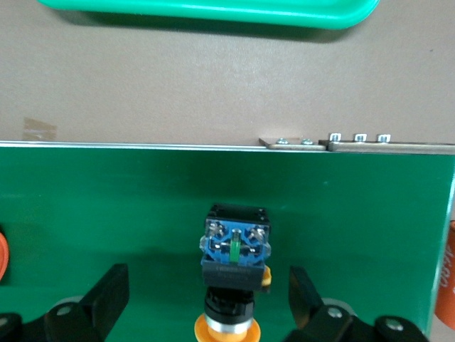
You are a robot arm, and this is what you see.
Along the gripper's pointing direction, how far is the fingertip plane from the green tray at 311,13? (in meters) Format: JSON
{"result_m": 0.038}
